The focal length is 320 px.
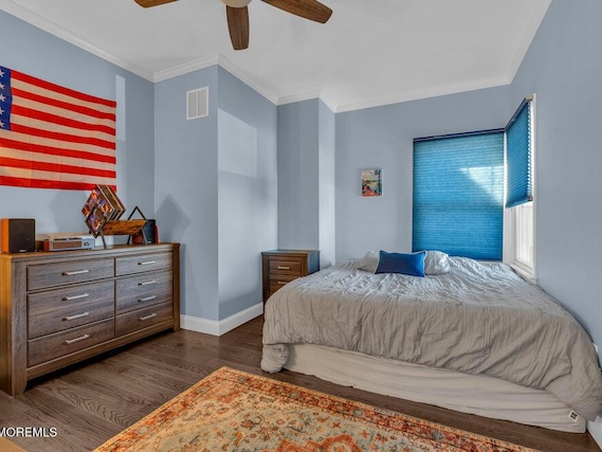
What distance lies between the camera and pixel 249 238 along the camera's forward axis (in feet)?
11.7

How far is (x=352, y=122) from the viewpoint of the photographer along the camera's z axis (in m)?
4.33

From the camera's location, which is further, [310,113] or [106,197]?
[310,113]

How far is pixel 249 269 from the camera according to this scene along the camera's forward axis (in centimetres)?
358

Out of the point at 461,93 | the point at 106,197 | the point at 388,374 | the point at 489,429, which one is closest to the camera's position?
the point at 489,429

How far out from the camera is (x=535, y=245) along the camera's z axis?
2.61 metres

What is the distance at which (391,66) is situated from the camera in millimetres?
3314

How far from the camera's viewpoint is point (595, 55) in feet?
5.58

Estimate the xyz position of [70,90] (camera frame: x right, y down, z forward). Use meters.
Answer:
(-1.96, -1.15, 2.62)

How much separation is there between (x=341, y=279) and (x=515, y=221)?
220 centimetres

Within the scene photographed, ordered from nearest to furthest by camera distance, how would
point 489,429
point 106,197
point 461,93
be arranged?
1. point 489,429
2. point 106,197
3. point 461,93

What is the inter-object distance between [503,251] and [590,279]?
2.03 metres

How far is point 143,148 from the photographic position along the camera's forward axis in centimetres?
326

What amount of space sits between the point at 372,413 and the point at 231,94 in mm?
3048

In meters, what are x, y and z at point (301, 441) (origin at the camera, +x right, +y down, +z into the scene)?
(0.00, 1.08, 1.58)

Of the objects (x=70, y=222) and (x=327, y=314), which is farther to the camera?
(x=70, y=222)

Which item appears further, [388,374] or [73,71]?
[73,71]

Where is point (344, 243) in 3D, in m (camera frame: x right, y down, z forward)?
(0.59, 0.25, 4.40)

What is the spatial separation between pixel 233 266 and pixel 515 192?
2.92 meters

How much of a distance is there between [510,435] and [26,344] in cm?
292

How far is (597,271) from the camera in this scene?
1.67 m

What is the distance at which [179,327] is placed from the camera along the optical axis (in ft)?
10.6

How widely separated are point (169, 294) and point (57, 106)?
1891 mm
